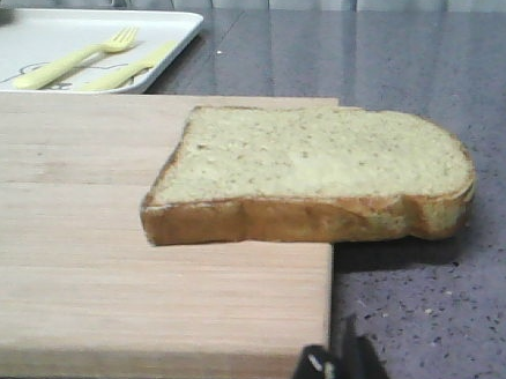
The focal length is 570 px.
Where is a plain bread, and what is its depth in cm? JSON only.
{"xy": [310, 173], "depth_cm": 25.1}
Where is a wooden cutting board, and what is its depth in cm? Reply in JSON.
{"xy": [102, 257], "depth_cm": 22.5}
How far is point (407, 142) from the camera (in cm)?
28.4
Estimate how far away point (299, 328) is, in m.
0.191
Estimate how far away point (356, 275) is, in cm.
24.4
